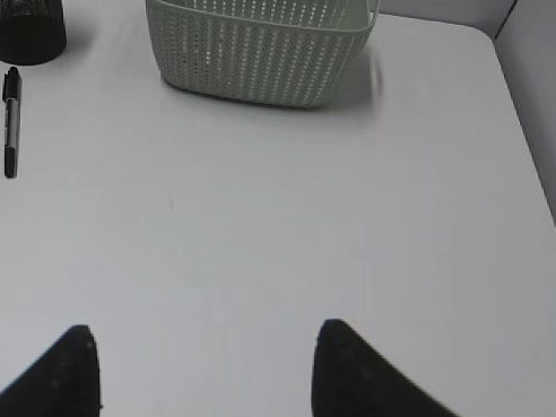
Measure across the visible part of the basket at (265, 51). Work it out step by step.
True span ≈ 17.9 cm
Edge pixels: (154, 53), (358, 53)
Apparent span = 358 - 154 = 204 px
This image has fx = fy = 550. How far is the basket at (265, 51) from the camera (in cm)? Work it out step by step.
Depth = focal length * true span / apparent span = 550 * 17.9 / 204 = 48.3 cm
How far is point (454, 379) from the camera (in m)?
0.37
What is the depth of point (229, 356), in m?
0.36
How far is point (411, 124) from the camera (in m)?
0.52
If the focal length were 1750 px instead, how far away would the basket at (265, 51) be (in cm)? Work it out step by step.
Depth = focal length * true span / apparent span = 1750 * 17.9 / 204 = 153.6 cm
